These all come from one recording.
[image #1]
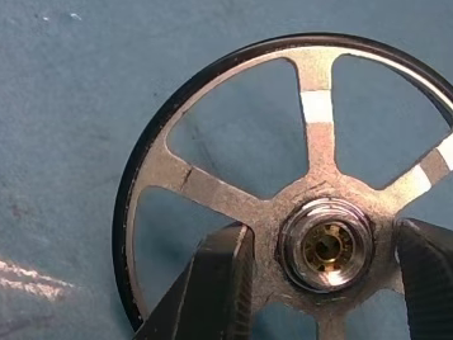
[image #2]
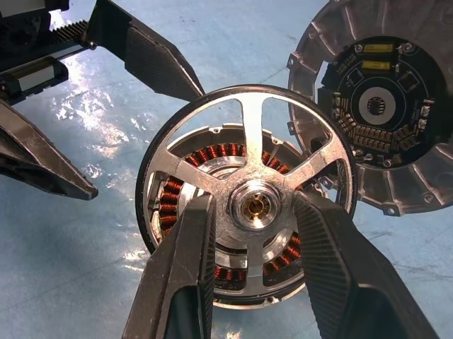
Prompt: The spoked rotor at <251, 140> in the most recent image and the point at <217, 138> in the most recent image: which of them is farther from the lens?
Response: The point at <217, 138> in the most recent image.

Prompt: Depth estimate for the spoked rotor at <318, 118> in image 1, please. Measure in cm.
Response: 9.9 centimetres.

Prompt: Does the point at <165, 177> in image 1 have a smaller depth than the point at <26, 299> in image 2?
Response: Yep.

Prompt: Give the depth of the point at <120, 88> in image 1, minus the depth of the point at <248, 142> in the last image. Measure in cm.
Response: 4.8 centimetres.

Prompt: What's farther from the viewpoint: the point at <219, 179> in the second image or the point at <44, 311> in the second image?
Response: The point at <44, 311> in the second image.

